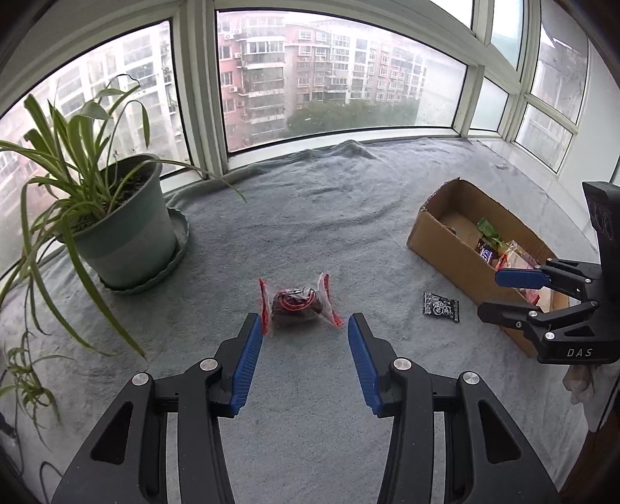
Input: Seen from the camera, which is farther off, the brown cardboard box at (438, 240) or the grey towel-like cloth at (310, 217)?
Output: grey towel-like cloth
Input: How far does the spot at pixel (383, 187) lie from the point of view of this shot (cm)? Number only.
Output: 39.0
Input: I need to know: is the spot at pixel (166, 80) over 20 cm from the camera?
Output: yes
